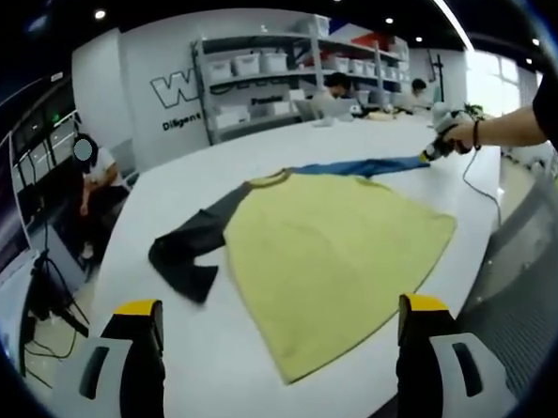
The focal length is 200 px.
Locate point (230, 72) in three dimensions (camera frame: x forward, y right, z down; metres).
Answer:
(1.786, -0.537, -1.501)

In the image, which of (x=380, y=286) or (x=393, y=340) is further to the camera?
(x=380, y=286)

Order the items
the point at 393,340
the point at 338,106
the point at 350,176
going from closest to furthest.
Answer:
the point at 393,340 → the point at 350,176 → the point at 338,106

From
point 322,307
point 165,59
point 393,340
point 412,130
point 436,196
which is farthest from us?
point 165,59

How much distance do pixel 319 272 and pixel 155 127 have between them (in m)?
2.694

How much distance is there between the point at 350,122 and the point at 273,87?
2068 millimetres

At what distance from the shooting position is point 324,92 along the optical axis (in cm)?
156.4

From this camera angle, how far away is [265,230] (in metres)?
0.338

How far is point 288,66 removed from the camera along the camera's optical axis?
257.0 centimetres

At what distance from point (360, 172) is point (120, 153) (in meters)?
2.117

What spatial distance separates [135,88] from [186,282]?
2.737 meters

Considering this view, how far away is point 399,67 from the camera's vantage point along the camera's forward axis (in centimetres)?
324.1

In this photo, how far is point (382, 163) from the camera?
493mm

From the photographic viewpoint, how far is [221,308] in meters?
0.220

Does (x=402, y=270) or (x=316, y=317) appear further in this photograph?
(x=402, y=270)

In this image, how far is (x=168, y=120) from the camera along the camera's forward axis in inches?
83.31

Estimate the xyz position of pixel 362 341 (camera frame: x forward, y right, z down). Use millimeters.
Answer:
(158, 85, 136)

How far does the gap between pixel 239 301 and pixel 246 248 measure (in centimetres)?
9.7

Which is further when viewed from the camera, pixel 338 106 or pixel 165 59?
pixel 165 59

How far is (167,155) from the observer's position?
2282 millimetres

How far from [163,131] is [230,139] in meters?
0.928

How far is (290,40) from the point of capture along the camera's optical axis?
208.5 cm

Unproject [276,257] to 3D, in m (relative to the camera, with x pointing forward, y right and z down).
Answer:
(0.282, -0.003, 0.070)
